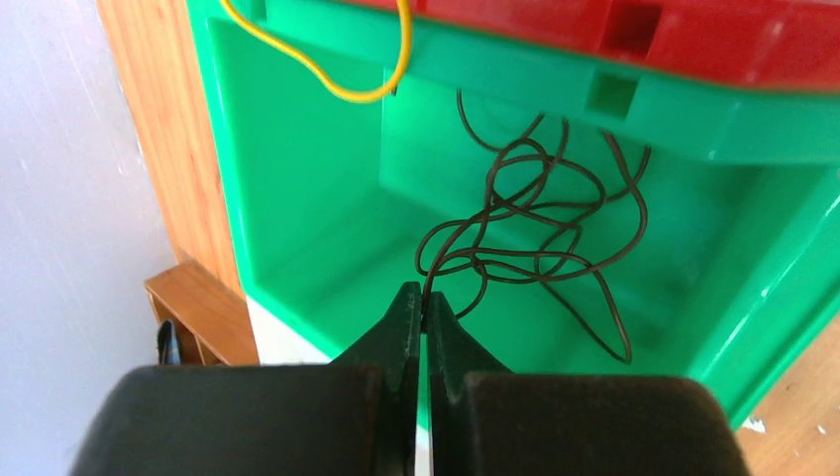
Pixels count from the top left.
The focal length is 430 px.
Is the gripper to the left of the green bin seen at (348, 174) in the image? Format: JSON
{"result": false}

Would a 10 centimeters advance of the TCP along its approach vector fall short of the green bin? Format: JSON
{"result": false}

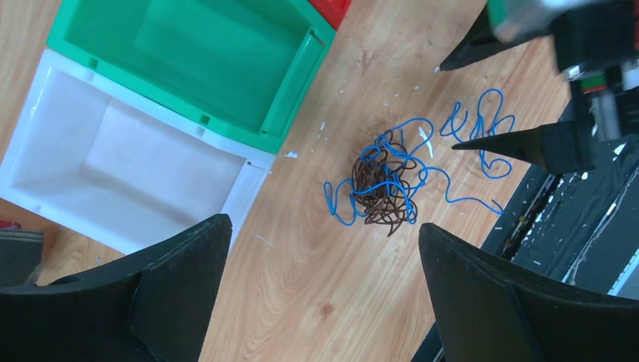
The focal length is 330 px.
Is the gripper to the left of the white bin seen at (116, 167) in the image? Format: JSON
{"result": false}

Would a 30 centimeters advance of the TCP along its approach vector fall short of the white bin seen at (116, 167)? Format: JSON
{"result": false}

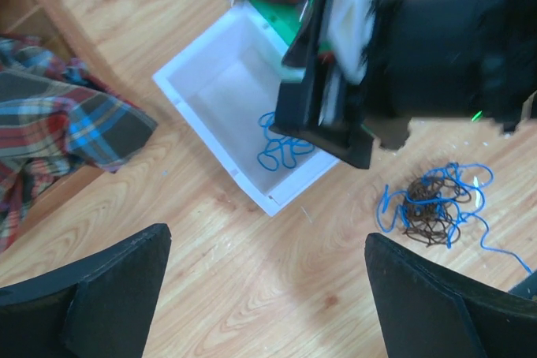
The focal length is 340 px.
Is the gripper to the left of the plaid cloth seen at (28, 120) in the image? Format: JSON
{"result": false}

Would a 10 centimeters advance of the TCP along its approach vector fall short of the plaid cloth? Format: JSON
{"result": true}

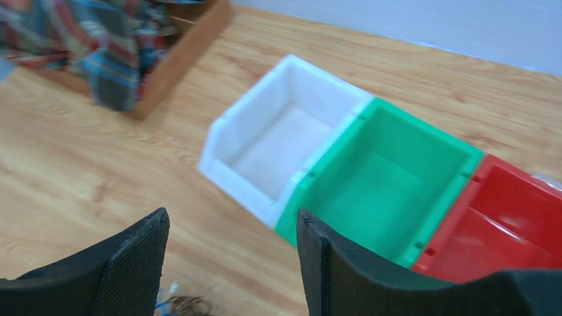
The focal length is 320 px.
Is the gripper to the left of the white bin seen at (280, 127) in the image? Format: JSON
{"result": true}

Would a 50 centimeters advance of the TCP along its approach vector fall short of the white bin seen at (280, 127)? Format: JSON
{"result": false}

